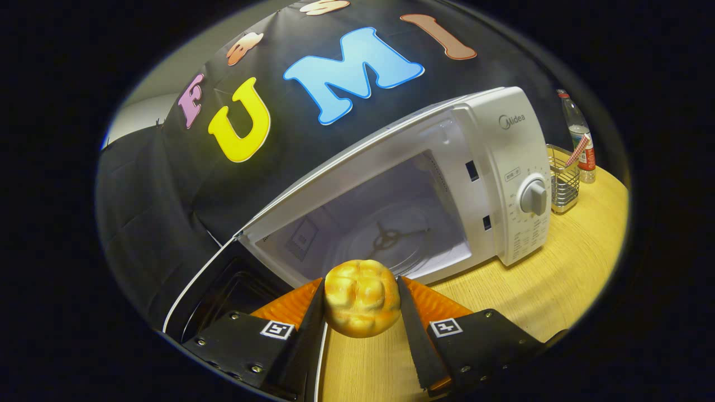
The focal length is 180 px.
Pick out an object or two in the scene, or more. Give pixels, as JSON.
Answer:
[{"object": "open microwave", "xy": [391, 183]}, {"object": "glass turntable", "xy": [391, 239]}]

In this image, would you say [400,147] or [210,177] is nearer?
[400,147]

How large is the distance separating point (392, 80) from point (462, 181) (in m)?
0.439

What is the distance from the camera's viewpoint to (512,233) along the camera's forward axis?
0.485ft

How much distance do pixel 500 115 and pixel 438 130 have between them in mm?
54

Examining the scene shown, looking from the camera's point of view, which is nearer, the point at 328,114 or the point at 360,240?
the point at 360,240

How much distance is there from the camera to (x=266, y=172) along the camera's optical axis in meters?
0.549

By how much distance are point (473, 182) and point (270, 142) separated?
0.578m

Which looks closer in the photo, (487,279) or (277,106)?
(487,279)

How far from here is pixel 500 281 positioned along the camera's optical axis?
175 millimetres

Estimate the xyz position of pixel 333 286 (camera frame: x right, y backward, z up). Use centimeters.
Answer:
(-2.1, -12.2, -6.6)

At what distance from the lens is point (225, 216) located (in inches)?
24.83

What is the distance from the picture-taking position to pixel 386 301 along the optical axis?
0.370ft

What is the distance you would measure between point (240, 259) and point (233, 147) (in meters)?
0.551

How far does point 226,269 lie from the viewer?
0.169 meters

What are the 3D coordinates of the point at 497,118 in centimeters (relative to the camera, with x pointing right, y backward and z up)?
(9.9, -9.0, 7.6)

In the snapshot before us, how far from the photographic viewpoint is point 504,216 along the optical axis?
0.141m

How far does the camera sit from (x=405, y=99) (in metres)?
0.403
